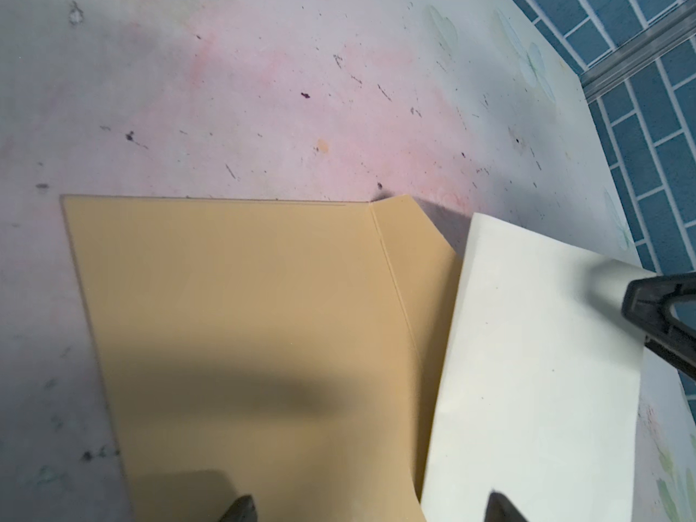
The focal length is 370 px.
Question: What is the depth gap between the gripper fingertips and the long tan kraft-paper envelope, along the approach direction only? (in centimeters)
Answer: 4.4 centimetres.

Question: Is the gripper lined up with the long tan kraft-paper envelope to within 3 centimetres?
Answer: No.

